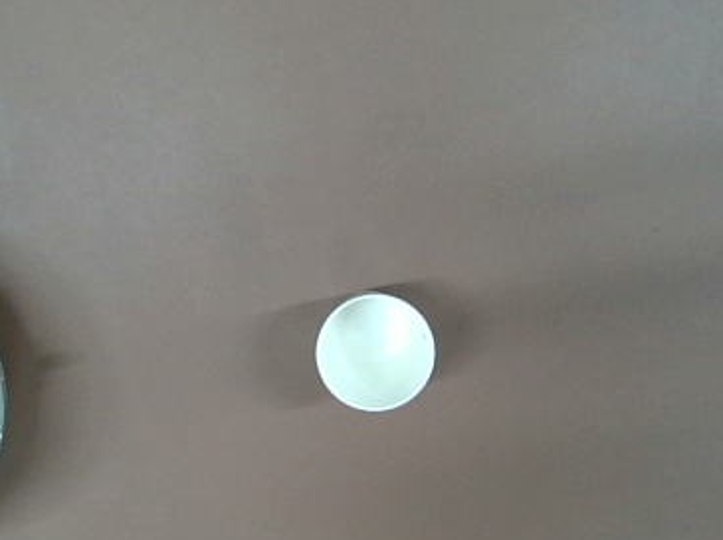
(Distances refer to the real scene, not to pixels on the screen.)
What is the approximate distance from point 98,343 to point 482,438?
0.998 ft

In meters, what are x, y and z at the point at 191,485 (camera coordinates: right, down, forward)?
(-0.135, 0.171, 0.587)

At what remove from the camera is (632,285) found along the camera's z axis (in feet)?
1.926

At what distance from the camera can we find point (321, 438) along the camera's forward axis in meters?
0.588

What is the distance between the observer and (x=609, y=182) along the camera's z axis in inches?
22.71

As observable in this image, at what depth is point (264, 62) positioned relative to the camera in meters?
0.552

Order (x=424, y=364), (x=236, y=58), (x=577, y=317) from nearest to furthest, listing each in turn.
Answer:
(x=424, y=364) < (x=236, y=58) < (x=577, y=317)

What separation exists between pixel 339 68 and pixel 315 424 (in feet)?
0.868

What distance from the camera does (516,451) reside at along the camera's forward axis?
0.598m

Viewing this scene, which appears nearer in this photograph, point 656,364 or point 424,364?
point 424,364

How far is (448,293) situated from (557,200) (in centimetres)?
10.3

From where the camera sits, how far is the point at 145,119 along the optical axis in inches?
21.73

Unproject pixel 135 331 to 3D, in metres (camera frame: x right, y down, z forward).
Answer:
(-0.172, 0.047, 0.570)

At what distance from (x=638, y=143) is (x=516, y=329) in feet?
0.519

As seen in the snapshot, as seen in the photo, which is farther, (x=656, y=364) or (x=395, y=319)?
(x=656, y=364)

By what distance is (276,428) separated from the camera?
0.586 metres

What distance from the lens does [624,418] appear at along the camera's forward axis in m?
0.599

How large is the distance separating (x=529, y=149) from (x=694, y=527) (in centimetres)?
32.4

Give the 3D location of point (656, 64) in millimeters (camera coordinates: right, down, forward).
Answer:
(205, -143, 568)

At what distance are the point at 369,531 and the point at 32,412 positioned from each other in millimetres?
282

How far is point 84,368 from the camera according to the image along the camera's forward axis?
22.49 inches

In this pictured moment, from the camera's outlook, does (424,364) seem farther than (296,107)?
No

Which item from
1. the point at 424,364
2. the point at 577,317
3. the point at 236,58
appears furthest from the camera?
the point at 577,317
